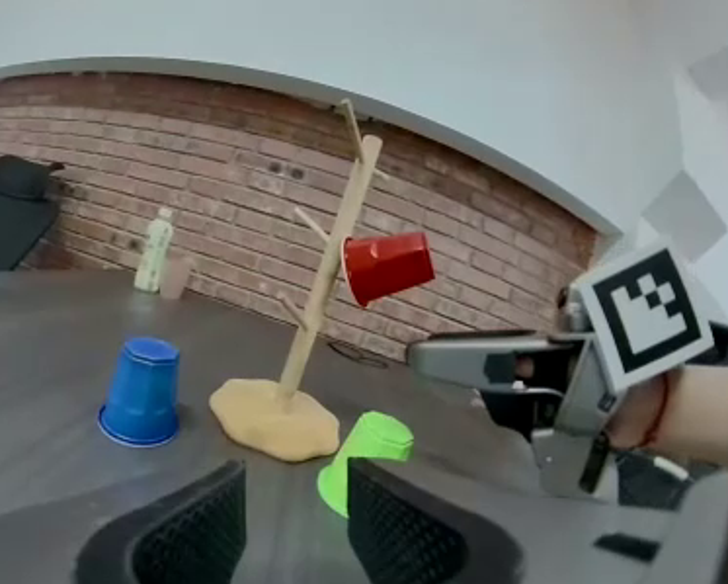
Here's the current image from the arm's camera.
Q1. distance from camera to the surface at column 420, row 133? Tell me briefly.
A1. Around 0.850 m.

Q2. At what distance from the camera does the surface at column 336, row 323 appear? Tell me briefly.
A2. Somewhere near 0.892 m.

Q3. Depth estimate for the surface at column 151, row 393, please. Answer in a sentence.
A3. It's 0.186 m away.

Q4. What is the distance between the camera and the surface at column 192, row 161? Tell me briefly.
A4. Looks like 0.790 m.

